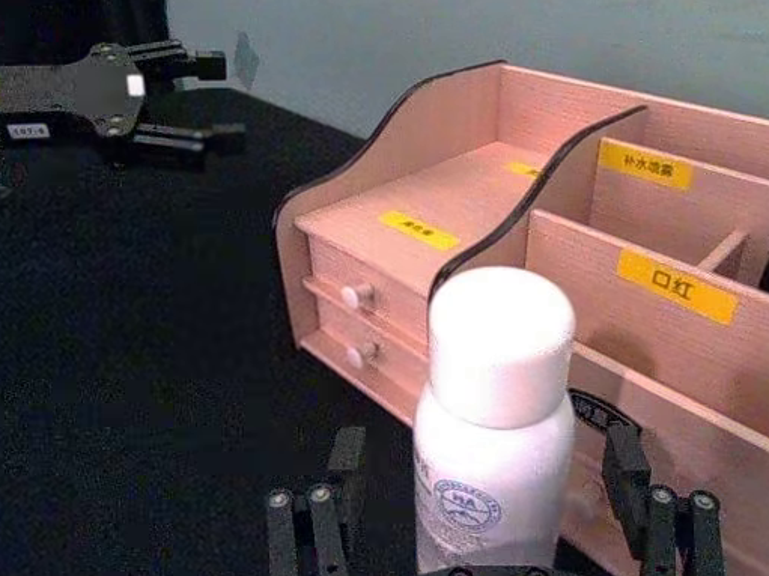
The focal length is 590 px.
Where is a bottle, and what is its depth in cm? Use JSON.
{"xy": [494, 415], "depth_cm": 14.0}
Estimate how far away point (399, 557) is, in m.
0.24
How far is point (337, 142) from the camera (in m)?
0.66
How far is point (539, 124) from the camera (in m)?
0.39
